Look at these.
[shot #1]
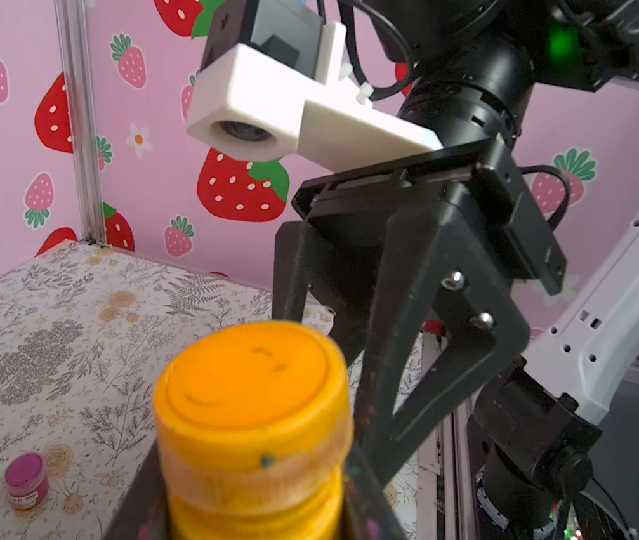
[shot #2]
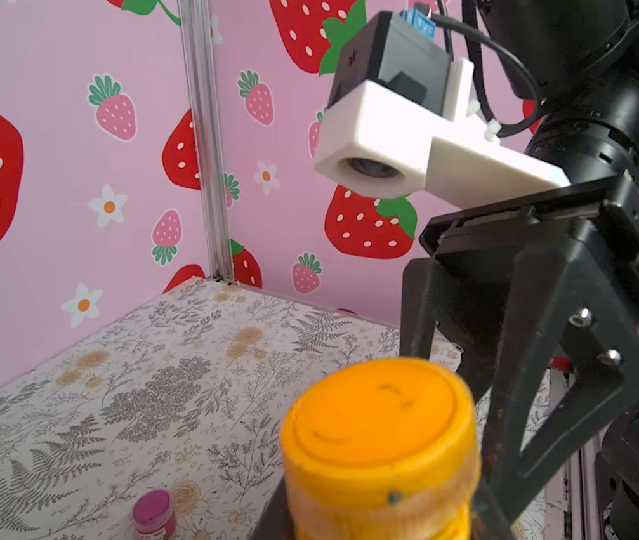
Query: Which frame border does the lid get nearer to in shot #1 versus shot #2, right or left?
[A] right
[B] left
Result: [B] left
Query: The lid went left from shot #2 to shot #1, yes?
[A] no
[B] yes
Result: [B] yes
